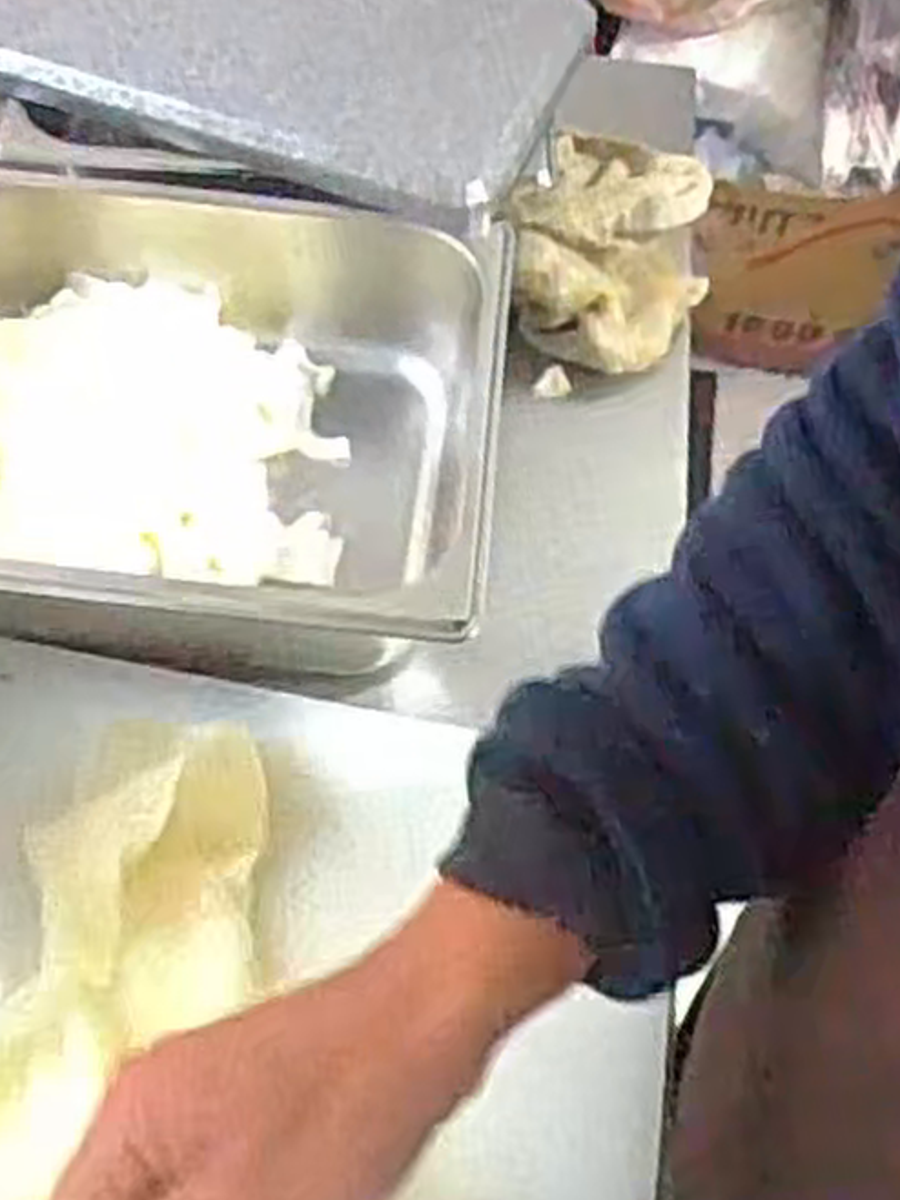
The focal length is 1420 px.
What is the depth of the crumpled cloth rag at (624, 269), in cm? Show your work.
Endpoints: (611, 139), (611, 378)
Physical size ≈ 14.9 cm
Size in pixels = 378 − 139 = 239 px
Distance from the camera = focal length × physical size ÷ size in pixels = 1420 × 14.9 ÷ 239 = 88.5 cm
